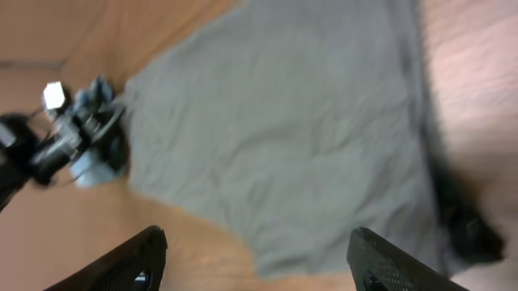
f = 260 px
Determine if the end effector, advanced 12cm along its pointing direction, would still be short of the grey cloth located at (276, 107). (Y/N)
Y.
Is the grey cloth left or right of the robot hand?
The answer is right.
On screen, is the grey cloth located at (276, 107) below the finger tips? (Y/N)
N.
